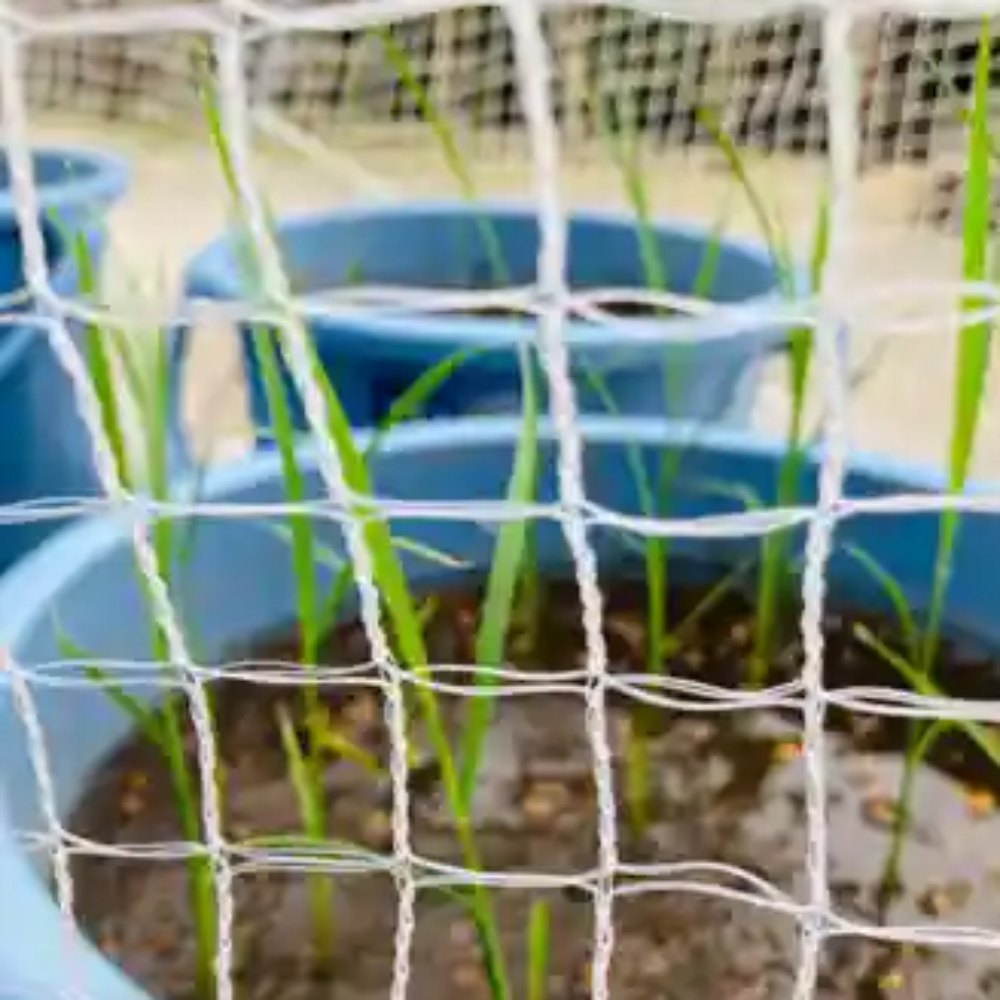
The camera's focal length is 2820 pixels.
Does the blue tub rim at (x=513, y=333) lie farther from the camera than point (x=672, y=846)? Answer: yep
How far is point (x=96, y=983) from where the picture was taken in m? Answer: 1.11 metres
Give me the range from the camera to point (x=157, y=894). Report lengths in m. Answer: 1.29 metres
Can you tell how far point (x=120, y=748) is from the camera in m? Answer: 1.35 metres
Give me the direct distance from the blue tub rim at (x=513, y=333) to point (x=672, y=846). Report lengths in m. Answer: 0.41 metres
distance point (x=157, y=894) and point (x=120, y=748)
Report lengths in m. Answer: 0.09 metres
